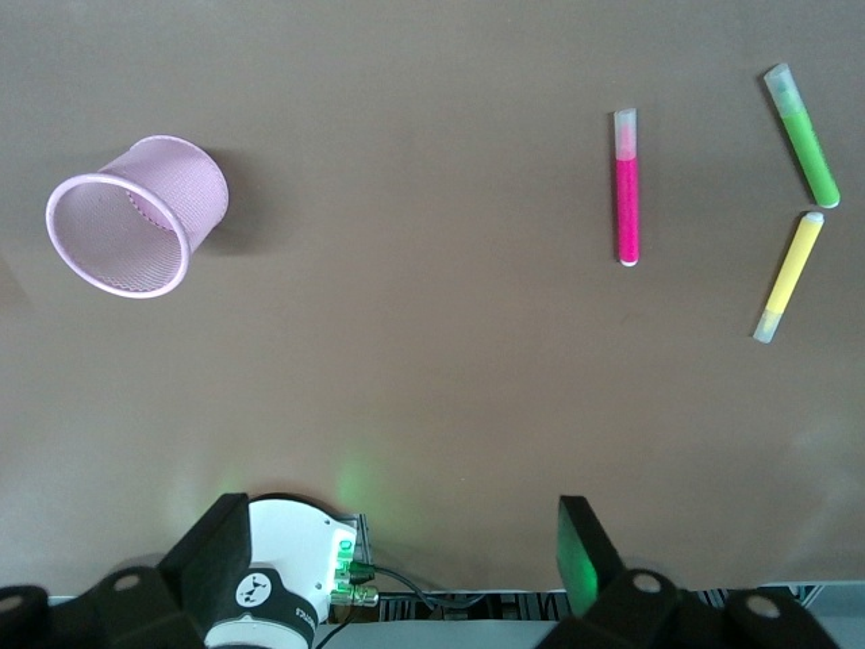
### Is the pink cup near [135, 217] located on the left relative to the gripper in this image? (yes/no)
Yes.

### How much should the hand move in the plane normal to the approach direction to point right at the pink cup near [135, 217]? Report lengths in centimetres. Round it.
Left 23 centimetres, then up 13 centimetres.

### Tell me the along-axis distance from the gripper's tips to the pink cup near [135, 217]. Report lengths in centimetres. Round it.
About 27 centimetres.

